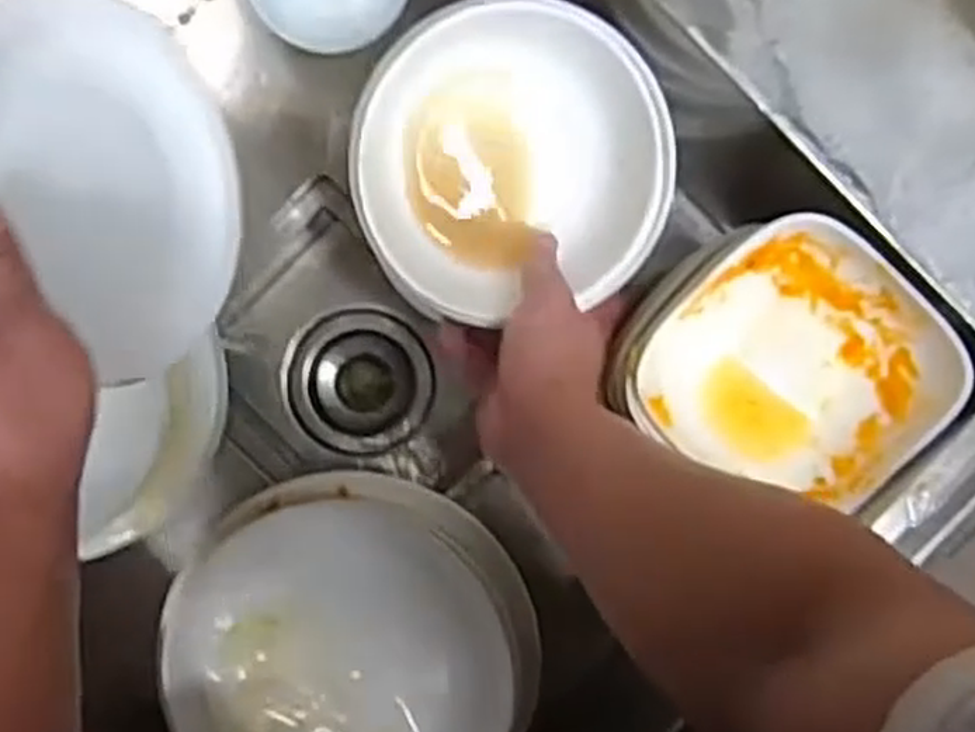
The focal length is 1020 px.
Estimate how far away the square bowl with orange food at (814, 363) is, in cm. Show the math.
Edges: (679, 267), (897, 474)
Physical size: about 17.0 cm
Size in pixels = sqrt((897 - 679)^2 + (474 - 267)^2) = 301 px
Depth = focal length * physical size / size in pixels = 1020 * 17.0 / 301 = 57.6 cm
